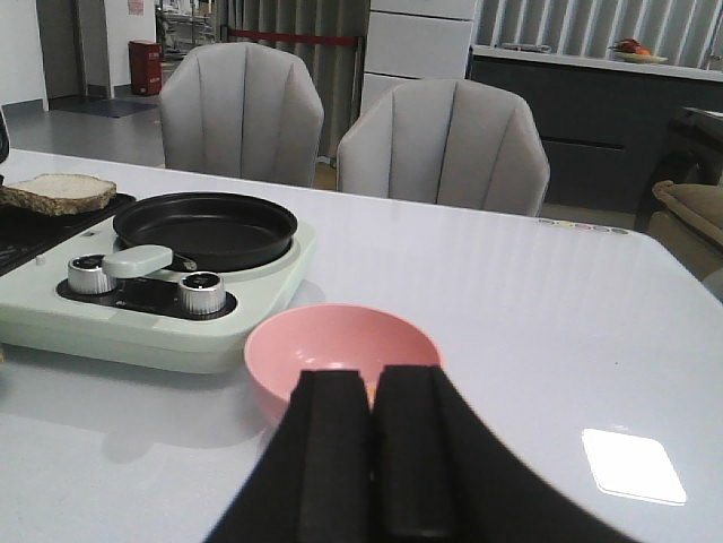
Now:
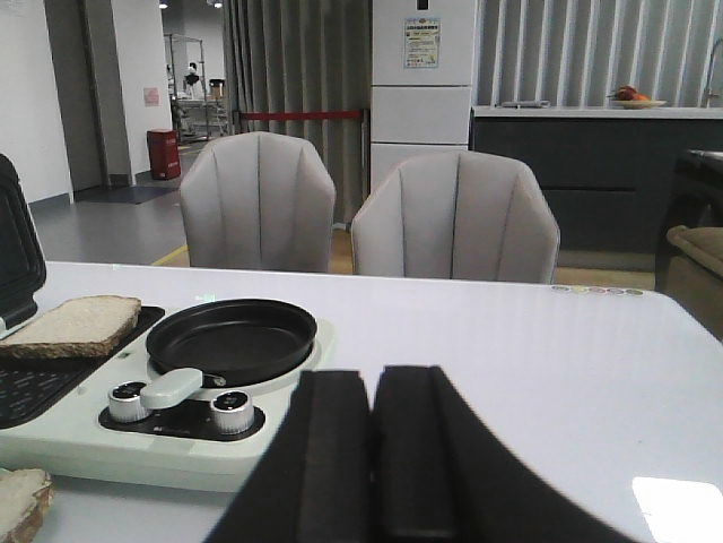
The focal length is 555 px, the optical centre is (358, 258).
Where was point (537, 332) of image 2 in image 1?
[520, 258]
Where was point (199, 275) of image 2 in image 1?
[175, 175]
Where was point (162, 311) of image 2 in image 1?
[134, 200]
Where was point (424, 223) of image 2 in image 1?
[413, 151]
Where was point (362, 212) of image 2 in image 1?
[350, 133]
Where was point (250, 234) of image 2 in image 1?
[231, 151]
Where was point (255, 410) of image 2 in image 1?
[227, 294]
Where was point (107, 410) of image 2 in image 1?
[67, 281]
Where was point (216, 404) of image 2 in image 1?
[185, 282]
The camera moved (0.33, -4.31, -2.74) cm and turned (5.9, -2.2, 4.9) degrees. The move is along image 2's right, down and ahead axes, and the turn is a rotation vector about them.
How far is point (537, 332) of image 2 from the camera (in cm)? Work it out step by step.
In image 1: (520, 258)
Lens distortion: small
Without the rotation = (520, 258) rotated by (-5.9, 2.2, -4.9) degrees = (546, 301)
Parallax in y = 301 - 332 = -31 px
Pixels from centre = 301 - 258 = 43 px
Depth = (focal length × move down - pixels from centre × move ahead) / parallax = (555 × (-4.31) - 43 × (-2.74)) / (-31) = (-2392.05 - (-117.82)) / (-31) = -2274.23 / (-31) = 73.4 cm
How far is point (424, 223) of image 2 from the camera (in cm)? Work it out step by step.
In image 1: (413, 151)
Lens distortion: small
Without the rotation = (413, 151) rotated by (-5.9, 2.2, -4.9) degrees = (427, 204)
Parallax in y = 204 - 223 = -19 px
Pixels from centre = 204 - 258 = -54 px
Depth = (focal length × move down - pixels from centre × move ahead) / parallax = (555 × (-4.31) - (-54) × (-2.74)) / (-19) = (-2392.05 - 147.96) / (-19) = -2540.01 / (-19) = 133.7 cm
